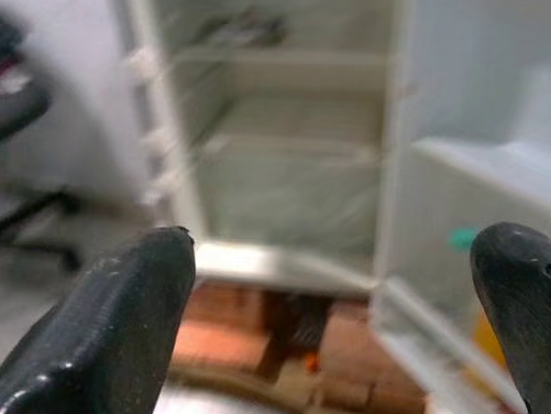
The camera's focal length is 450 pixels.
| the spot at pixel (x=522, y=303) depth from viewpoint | 7.6 cm |
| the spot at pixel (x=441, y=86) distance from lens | 46.2 cm |
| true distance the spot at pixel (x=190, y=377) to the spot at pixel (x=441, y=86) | 72.8 cm |
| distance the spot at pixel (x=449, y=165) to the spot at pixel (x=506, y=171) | 6.0 cm |
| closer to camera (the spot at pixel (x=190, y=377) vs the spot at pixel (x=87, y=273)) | the spot at pixel (x=87, y=273) |
